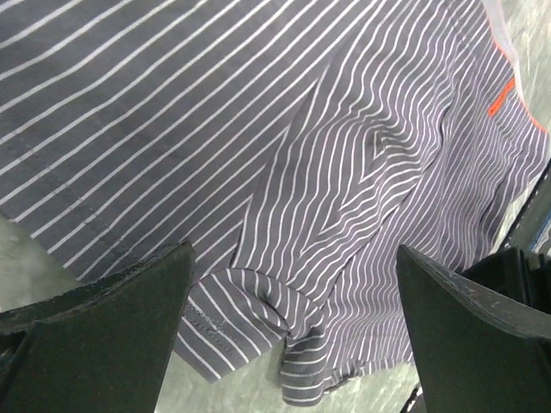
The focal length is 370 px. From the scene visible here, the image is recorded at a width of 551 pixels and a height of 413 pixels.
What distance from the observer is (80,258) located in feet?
0.444

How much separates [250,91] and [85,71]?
5.8 cm

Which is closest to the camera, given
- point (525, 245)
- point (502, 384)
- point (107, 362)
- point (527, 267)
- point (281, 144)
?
point (502, 384)

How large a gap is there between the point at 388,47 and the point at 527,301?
0.164 meters

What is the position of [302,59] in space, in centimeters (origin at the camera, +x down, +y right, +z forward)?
(-6.3, 1.2, 15.9)

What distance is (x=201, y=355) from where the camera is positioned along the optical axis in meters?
0.177

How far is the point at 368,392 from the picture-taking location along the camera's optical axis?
0.279 meters

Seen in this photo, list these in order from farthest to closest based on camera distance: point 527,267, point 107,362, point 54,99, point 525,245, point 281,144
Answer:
point 525,245, point 527,267, point 281,144, point 54,99, point 107,362

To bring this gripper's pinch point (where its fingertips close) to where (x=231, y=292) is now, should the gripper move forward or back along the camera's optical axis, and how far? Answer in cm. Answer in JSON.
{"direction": "forward", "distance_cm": 2.7}

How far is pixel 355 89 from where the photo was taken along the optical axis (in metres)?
0.181

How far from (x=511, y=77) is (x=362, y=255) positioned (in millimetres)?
177

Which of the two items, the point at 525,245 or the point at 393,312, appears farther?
the point at 525,245

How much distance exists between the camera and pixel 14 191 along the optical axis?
119 millimetres

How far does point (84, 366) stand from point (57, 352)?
11mm

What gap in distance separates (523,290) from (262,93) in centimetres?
18.6

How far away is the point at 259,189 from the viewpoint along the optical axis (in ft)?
0.550

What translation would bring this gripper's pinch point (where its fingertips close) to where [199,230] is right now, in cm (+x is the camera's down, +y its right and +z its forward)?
(-0.9, -3.8, 0.8)

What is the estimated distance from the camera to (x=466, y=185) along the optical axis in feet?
0.887

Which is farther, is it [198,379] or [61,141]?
[198,379]

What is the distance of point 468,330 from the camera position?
3.10 inches

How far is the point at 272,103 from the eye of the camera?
0.519 ft

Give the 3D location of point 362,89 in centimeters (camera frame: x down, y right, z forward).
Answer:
(-5.9, 4.3, 18.2)

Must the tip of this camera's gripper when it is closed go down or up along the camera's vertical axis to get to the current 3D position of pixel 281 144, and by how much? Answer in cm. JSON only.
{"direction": "up", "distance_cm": 4.6}

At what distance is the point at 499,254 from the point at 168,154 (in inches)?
8.30

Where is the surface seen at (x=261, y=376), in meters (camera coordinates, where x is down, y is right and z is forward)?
(0.094, -0.008, 0.206)

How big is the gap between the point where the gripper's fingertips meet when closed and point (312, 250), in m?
0.051
